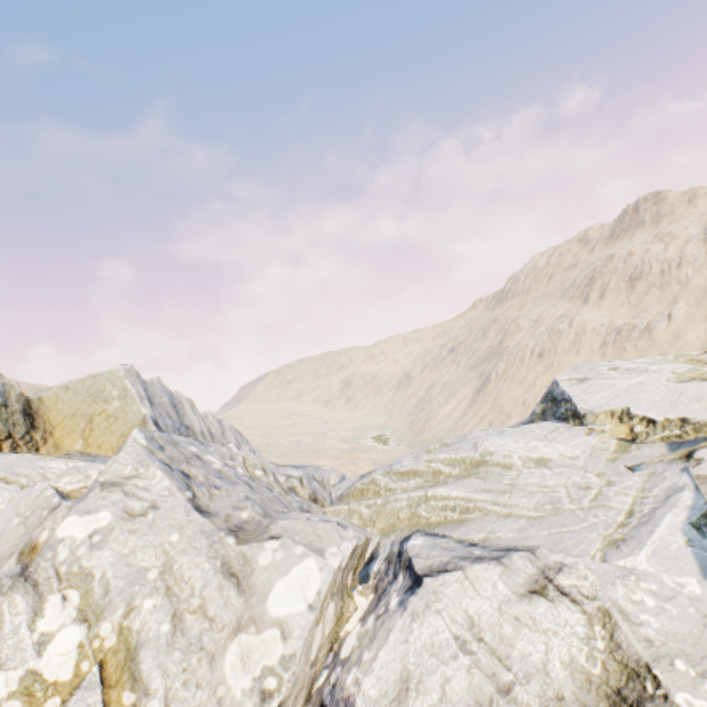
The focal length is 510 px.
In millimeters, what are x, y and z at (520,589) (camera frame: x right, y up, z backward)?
(1951, -2712, -5926)

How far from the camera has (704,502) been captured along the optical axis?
9.54m

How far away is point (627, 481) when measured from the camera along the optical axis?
1094cm

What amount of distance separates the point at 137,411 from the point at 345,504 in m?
7.43

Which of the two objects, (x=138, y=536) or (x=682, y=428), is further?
(x=682, y=428)

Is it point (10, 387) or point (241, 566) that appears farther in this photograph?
point (10, 387)

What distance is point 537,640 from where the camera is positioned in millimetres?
5556

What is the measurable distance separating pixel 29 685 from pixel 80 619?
0.71m

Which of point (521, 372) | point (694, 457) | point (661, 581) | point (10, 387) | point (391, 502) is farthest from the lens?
point (521, 372)

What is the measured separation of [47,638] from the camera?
21.0 feet

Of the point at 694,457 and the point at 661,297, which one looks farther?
the point at 661,297

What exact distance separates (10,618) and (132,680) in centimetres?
176

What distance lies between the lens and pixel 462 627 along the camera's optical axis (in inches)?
228

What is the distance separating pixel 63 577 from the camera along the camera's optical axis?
7167 millimetres

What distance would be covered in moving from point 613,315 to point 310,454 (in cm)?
4794

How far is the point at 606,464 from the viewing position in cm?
1229

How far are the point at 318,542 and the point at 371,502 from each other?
881cm

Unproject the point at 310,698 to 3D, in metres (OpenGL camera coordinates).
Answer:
(-0.51, -4.44, -6.97)

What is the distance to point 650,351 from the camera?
56.4 m

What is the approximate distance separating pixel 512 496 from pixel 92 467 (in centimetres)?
973

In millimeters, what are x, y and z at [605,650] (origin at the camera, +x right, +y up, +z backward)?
(2682, -3128, -5380)

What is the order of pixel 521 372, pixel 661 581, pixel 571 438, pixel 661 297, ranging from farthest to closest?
pixel 521 372 > pixel 661 297 > pixel 571 438 > pixel 661 581

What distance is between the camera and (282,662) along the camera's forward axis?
5798 millimetres
